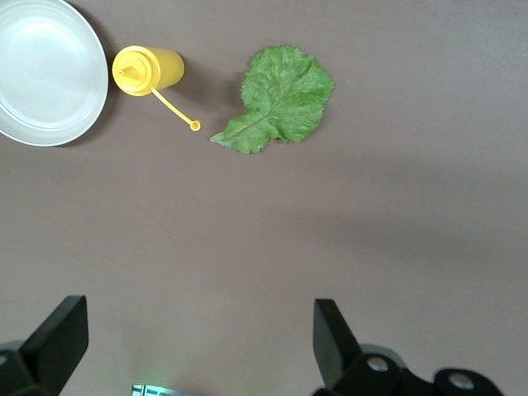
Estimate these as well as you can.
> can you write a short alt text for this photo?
a few items lie on a plain grey-brown surface, with two black gripper fingers at the bottom edge.
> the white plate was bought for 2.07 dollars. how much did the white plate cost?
the white plate cost 2.07 dollars.
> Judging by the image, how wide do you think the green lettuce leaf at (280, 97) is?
4.3 inches.
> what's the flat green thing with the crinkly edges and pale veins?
a leaf
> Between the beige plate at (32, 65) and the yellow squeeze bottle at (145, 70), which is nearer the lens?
The yellow squeeze bottle.
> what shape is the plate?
round
